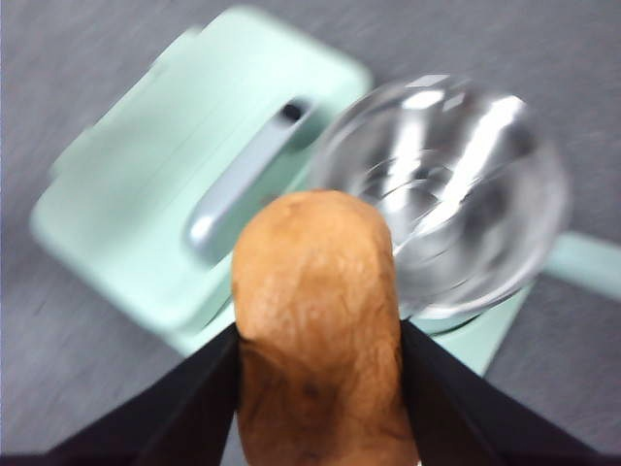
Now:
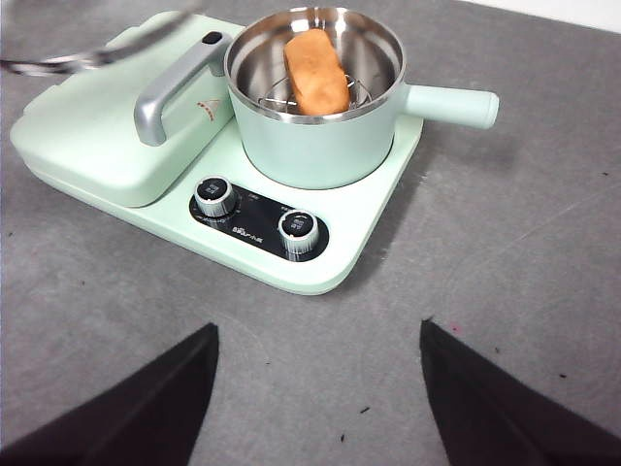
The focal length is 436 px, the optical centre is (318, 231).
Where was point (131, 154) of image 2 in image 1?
[177, 276]
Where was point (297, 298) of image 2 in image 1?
hidden
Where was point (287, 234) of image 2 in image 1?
hidden
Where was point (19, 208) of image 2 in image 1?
[50, 270]
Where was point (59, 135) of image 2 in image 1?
[91, 229]
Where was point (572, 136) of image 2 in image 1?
out of view
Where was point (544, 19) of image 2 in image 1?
out of view
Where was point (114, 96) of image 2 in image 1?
[157, 171]
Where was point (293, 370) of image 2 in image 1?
out of view
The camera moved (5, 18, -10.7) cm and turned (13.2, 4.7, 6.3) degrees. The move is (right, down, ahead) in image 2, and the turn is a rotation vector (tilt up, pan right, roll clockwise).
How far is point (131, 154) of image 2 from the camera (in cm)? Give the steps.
Match in image 1: (177, 276)
Lens distortion: small
Without the rotation = (177, 276) rotated by (-13.2, -4.7, -6.3) degrees = (139, 404)
Disparity in y = 404 - 154 = 250 px
Pixels from centre = 404 - 231 = 173 px
Depth = (focal length * move down - pixels from centre * move ahead) / disparity = (436 * 18 - 173 * (-10.7)) / 250 = (7848 - (-1851.1)) / 250 = 9699.1 / 250 = 38.8 cm
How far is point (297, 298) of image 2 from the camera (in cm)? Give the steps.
Match in image 1: hidden, so can't triangulate
Estimated depth ~ 40.4 cm
